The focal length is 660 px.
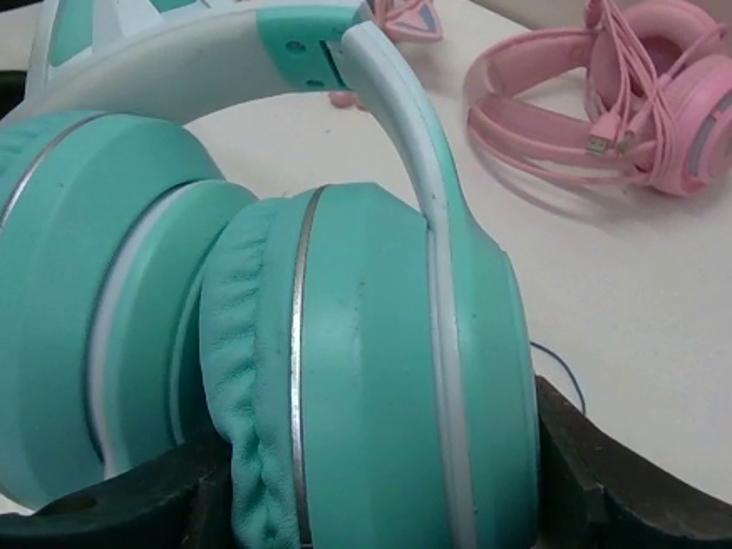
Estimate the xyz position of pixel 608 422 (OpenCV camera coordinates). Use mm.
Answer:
(148, 90, 383)

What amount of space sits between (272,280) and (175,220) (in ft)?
0.105

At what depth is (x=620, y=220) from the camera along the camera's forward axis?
1.588 feet

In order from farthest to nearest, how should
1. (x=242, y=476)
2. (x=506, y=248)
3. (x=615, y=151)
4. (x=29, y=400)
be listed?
(x=506, y=248), (x=615, y=151), (x=29, y=400), (x=242, y=476)

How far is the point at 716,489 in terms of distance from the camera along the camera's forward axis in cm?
36.0

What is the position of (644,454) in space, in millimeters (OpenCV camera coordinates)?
(166, 108, 372)

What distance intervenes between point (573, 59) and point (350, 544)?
539 millimetres

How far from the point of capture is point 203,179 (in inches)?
5.72

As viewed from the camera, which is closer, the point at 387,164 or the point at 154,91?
the point at 154,91

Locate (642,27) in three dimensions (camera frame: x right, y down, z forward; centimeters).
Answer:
(21.2, -19.0, 49.0)

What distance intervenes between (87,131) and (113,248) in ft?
0.085

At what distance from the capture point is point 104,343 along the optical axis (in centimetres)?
11.9

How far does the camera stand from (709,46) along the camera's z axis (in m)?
0.462

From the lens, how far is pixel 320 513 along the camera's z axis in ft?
0.304

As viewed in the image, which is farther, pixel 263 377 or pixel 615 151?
pixel 615 151

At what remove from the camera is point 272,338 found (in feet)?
0.334

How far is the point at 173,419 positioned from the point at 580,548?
77 millimetres

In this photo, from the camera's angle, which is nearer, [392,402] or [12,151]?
[392,402]

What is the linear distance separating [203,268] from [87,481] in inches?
1.75

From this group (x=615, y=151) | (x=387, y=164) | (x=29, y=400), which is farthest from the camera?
(x=387, y=164)

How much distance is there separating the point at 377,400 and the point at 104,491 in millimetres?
37

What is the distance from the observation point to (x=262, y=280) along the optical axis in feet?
0.361

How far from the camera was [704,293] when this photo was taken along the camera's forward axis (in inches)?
17.59
